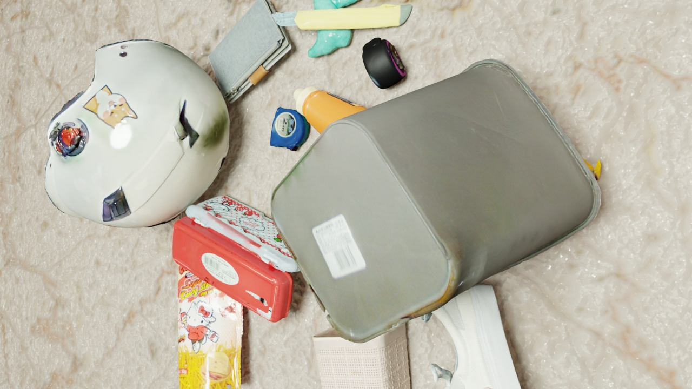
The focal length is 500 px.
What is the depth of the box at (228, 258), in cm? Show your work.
Edges: (173, 225), (291, 300)
True size: about 19.3 cm
Apparent size = sqrt((291 - 173)^2 + (300 - 225)^2) = 140 px
Distance from the camera = focal length * true size / apparent size = 500 * 19.3 / 140 = 68.9 cm
